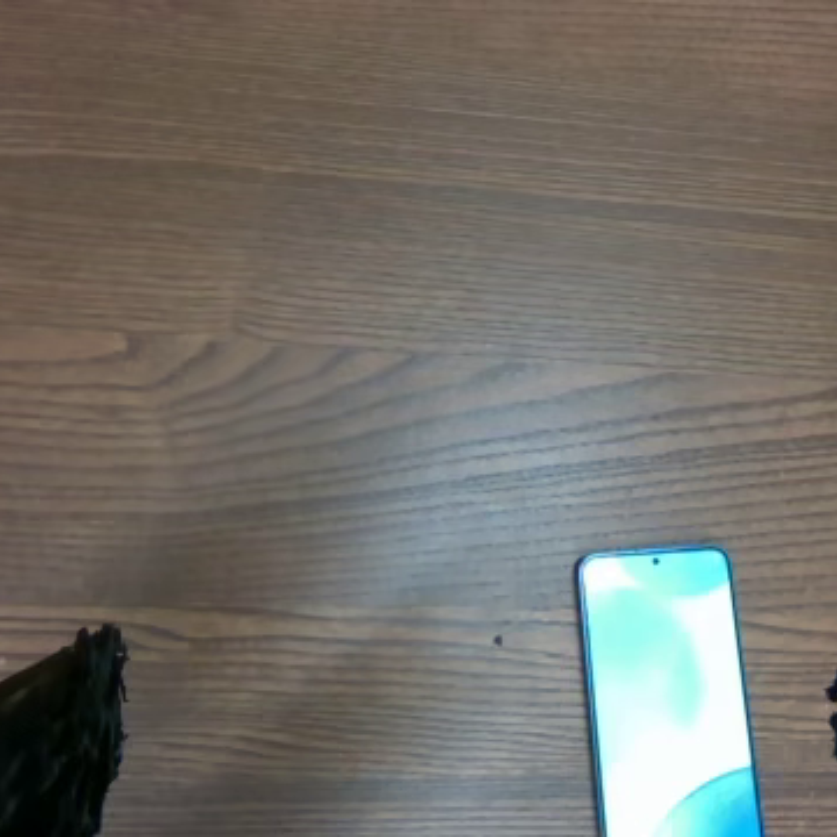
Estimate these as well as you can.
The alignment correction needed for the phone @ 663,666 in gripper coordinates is 8.1 cm right and 18.2 cm down.
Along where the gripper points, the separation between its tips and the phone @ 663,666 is 19.2 cm.
